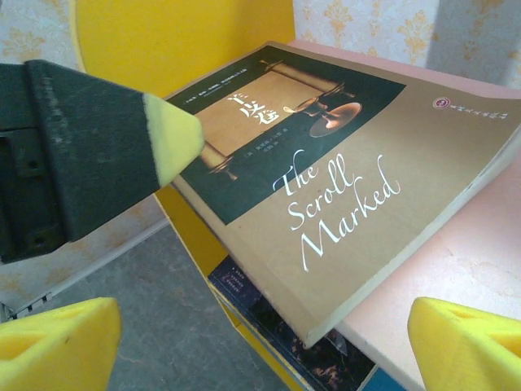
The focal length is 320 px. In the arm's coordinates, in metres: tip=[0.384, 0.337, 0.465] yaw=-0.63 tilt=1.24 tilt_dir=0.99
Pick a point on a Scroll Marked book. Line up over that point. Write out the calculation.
Scroll Marked book: at (342, 163)
Going straight down, the gripper lands at: (275, 342)
Gap right in the image: about 0.037 m
Gap up in the image: about 0.083 m
Image right, in the arm's axes = (cos(yaw), sin(yaw)) = (cos(-0.63), sin(-0.63)) = (0.808, -0.589)
Image up, in the arm's axes = (-sin(yaw), cos(yaw)) = (0.589, 0.808)
Move = gap right * image right + gap up * image up = 0.037 * (0.808, -0.589) + 0.083 * (0.589, 0.808) = (0.079, 0.045) m
Target = tip + move = (0.384, 0.337) + (0.079, 0.045) = (0.463, 0.382) m
Distance to move = sqrt(0.079^2 + 0.045^2) = 0.091 m
Lined up already (within 0.02 m)? 0.091 >= 0.02, so no
